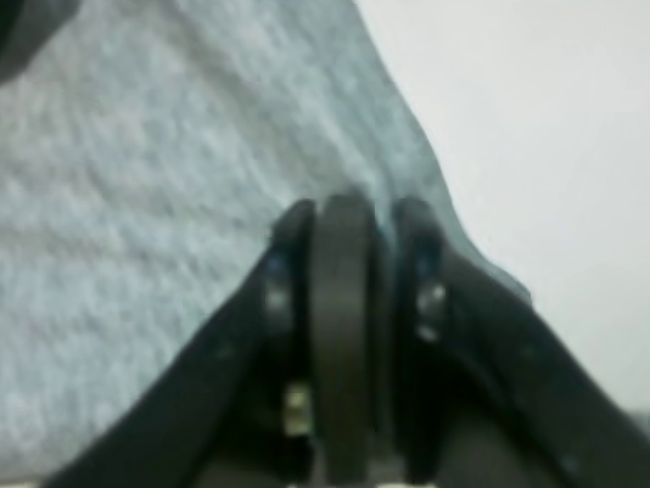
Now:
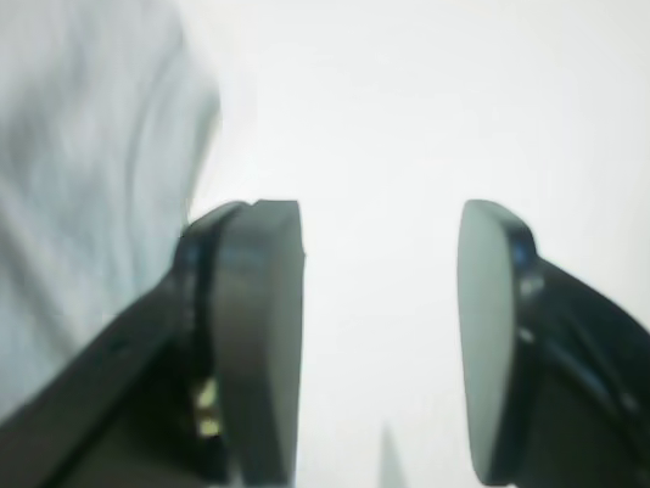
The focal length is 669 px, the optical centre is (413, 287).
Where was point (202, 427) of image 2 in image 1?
on the gripper
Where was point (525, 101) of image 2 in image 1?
[472, 124]
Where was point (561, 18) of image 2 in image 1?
out of view
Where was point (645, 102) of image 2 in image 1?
out of view
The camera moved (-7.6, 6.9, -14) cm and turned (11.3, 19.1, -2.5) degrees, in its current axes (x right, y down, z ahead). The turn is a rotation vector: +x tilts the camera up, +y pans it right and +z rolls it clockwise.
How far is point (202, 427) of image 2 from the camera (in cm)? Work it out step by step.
In image 1: it moves with the camera, so can't triangulate
Depth by eye: about 8.9 cm
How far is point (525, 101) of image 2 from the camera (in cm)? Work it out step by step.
In image 1: (472, 124)
Lens distortion: small
With the camera's turn undone = (472, 124) rotated by (-11.3, -19.1, 2.5) degrees = (251, 256)
Shift in x = 251 - 525 = -274 px
Pixels from centre = 251 - 413 = -162 px
Depth = (focal length * move right - pixels from centre * move ahead) / shift = (669 * (-7.6) - (-162) * (-14)) / (-274) = (-5084.4 - 2268) / (-274) = -7352.4 / (-274) = 26.8 cm
